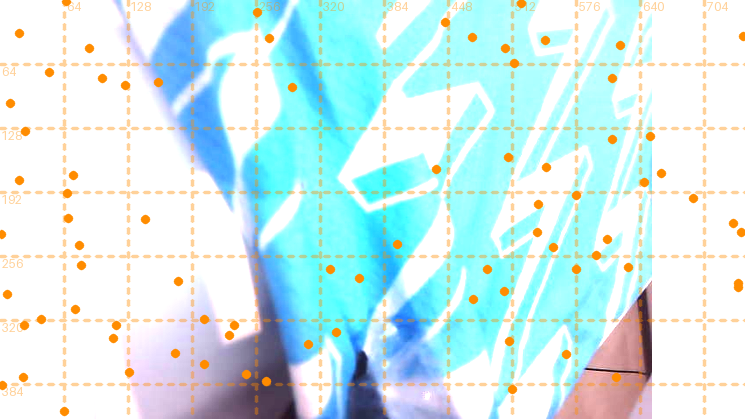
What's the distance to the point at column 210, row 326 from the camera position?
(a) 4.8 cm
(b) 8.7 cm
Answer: b
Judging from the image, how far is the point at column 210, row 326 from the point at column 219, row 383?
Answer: 1.4 cm
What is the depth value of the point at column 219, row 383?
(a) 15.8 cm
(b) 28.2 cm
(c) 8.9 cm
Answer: c
